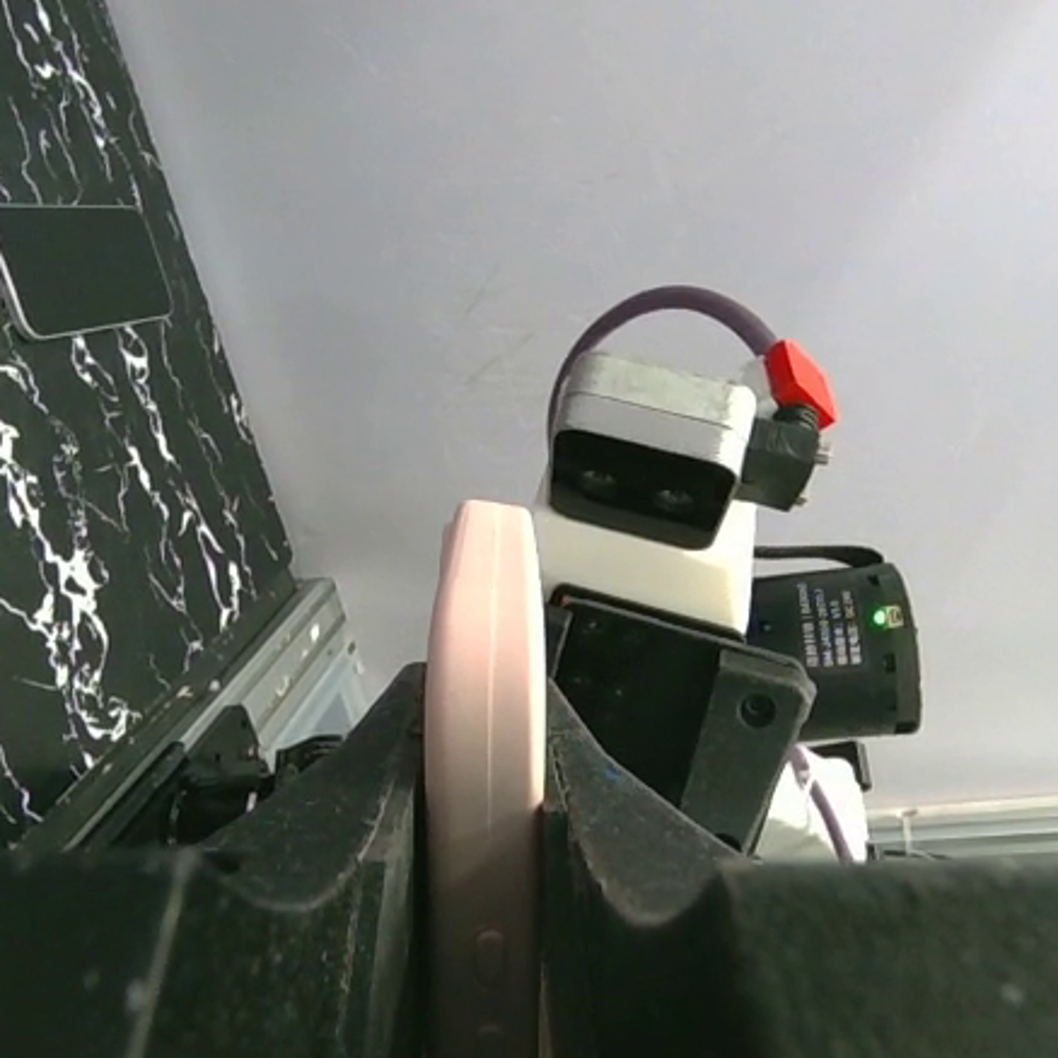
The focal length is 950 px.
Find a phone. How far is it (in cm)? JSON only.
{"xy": [78, 269], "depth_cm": 55.3}
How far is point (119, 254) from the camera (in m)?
0.592
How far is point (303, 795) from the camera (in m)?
0.093
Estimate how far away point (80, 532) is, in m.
0.530
